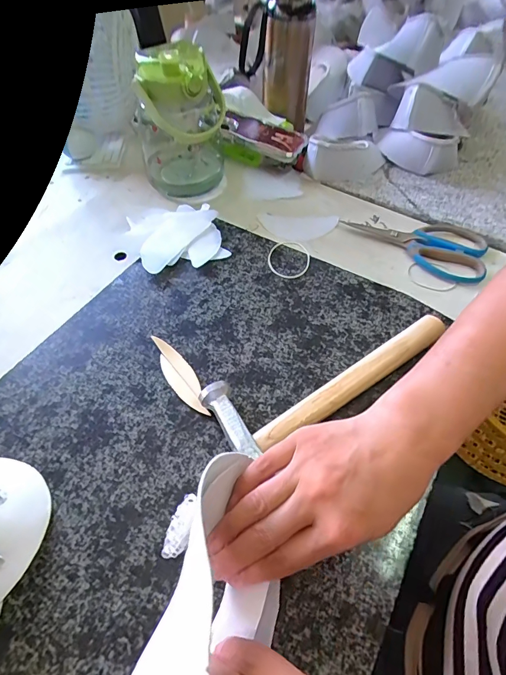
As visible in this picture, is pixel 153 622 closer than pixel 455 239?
Yes

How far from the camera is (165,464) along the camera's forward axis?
319mm

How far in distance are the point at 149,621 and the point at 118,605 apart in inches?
0.97

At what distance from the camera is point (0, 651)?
0.247 m

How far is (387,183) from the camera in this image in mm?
581

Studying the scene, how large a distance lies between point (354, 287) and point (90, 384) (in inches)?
11.77

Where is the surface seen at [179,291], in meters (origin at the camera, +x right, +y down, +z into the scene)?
(-0.084, -0.053, 0.434)

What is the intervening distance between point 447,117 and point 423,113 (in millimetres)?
38

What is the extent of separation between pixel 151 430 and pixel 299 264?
0.843 ft

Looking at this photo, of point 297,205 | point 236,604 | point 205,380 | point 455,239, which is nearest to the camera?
point 236,604

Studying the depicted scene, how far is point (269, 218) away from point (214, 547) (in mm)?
425

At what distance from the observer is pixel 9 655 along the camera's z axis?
24.6 cm

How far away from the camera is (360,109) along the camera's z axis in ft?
2.039

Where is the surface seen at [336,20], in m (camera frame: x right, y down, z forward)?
(0.233, -0.890, 1.069)

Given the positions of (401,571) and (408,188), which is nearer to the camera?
(401,571)

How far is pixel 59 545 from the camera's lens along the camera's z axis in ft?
0.930

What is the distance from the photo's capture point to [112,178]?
617 mm

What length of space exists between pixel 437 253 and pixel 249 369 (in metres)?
0.301

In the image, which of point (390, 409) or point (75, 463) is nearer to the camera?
point (390, 409)

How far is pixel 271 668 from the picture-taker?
0.200 m

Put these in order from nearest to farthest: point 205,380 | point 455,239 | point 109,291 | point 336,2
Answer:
point 205,380
point 109,291
point 455,239
point 336,2

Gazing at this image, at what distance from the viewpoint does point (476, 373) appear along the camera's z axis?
9.90 inches

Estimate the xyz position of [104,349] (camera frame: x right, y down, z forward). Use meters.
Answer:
(-0.150, 0.012, 0.386)
